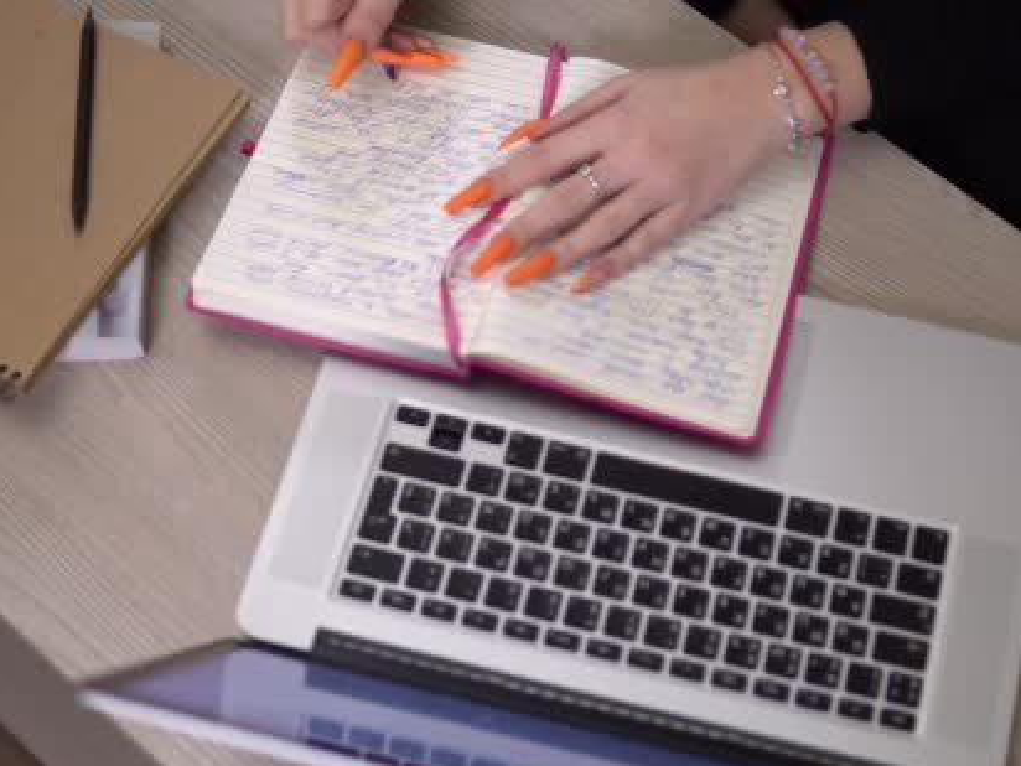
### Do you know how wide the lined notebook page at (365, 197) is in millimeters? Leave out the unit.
143

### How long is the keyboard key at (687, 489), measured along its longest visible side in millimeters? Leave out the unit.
91

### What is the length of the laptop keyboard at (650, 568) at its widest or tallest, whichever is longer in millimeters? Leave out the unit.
269

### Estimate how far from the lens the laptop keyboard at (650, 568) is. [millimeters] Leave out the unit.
771

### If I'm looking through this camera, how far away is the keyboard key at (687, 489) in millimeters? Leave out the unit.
784

